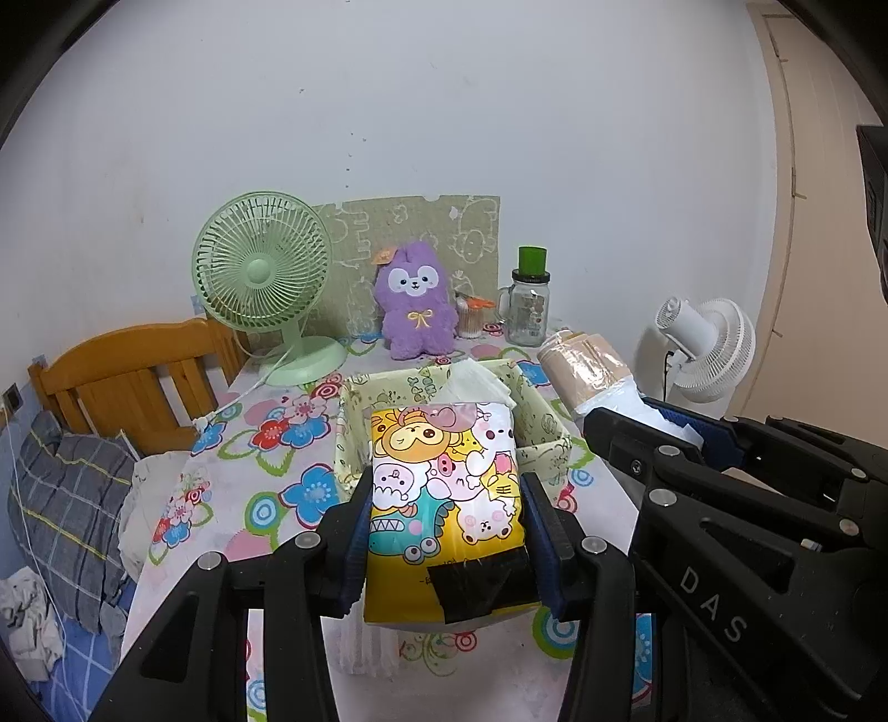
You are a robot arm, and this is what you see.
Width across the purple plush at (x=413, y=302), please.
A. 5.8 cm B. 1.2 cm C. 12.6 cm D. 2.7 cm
C
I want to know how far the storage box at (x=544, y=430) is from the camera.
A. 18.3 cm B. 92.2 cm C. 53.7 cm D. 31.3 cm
D
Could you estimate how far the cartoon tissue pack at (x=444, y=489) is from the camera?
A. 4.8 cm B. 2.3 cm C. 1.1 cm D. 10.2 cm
D
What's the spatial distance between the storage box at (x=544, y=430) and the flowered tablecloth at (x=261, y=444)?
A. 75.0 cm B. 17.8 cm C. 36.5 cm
C
